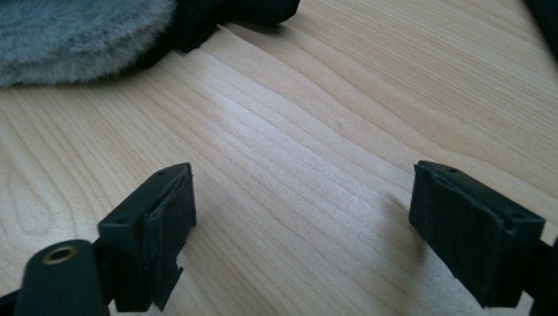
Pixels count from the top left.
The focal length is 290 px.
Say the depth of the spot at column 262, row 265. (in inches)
The spot at column 262, row 265 sits about 3.8 in away.
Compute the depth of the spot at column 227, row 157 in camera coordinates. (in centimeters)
11.5 cm from the camera.
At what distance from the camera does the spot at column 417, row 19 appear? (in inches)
That's 6.2 in.
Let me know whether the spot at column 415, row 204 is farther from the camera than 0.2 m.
No
